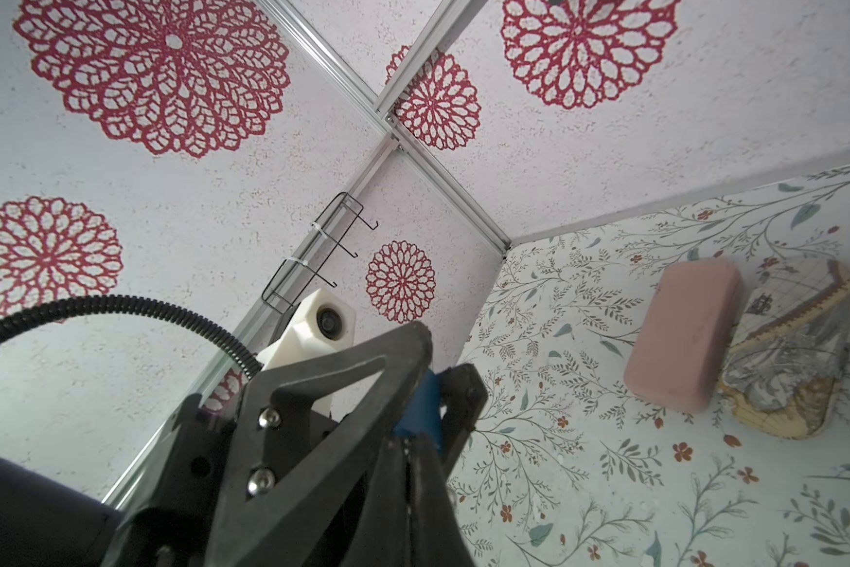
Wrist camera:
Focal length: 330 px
For someone being photographed and looking back at this camera, is the pink case at <682, 331> on their right or left? left
If you push the map-print pouch at <794, 356> sideways from its left side, as seen from the camera, does it move toward the gripper or away from the gripper? away from the gripper
If the map-print pouch at <794, 356> were slid right in the camera's view with the gripper held still, would the two get closer? no
